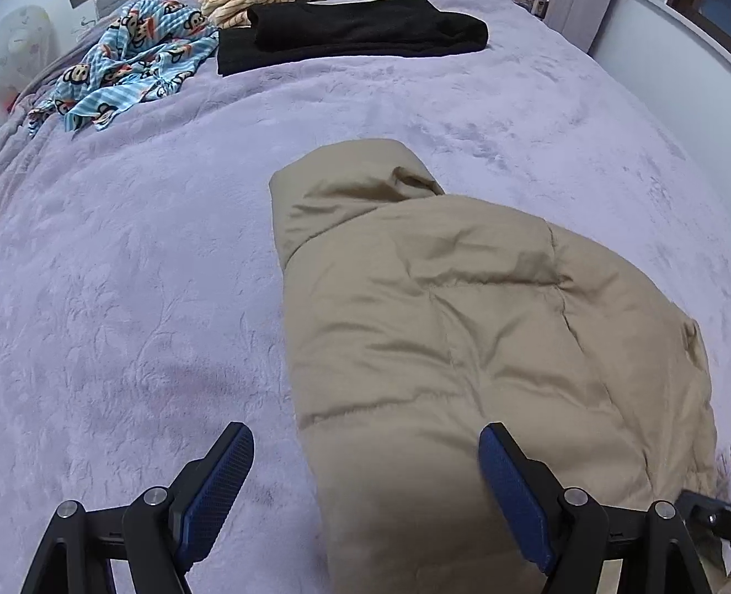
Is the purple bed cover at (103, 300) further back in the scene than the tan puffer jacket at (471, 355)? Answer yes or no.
yes
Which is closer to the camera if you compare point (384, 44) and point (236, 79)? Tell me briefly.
From the camera's viewpoint, the closer of point (384, 44) and point (236, 79) is point (236, 79).
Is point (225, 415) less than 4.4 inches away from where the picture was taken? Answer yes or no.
no
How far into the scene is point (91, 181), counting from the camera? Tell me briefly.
In camera coordinates, point (91, 181) has a depth of 14 inches.
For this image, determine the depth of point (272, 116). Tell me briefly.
Point (272, 116) appears at a camera distance of 15 inches.
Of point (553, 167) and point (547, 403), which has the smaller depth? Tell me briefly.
Of point (553, 167) and point (547, 403), nearest the camera position is point (547, 403).
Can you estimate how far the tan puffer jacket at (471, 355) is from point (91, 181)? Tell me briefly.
Point (91, 181) and the tan puffer jacket at (471, 355) are 20 inches apart.
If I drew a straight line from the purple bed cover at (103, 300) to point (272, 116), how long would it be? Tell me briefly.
The straight-line distance between the purple bed cover at (103, 300) and point (272, 116) is 12 inches.
